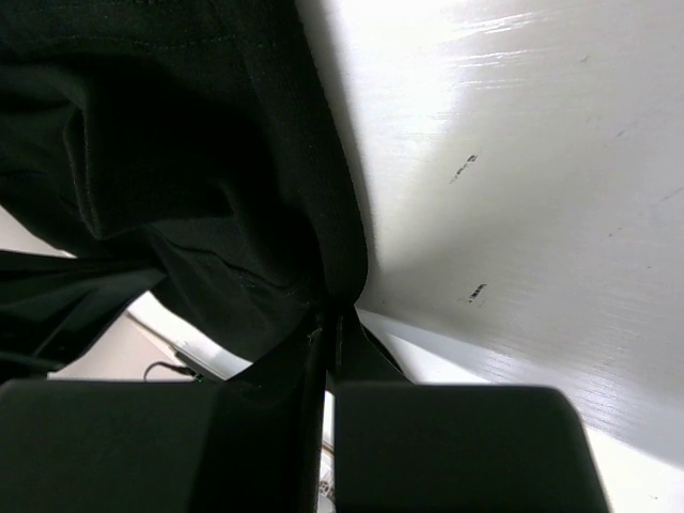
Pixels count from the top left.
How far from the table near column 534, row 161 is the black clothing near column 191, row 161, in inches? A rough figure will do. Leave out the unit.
4
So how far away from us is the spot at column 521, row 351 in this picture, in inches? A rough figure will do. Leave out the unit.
4
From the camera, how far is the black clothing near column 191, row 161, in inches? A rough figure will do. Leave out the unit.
5
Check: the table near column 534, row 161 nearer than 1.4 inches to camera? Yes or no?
no
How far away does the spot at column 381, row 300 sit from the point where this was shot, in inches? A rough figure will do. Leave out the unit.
5
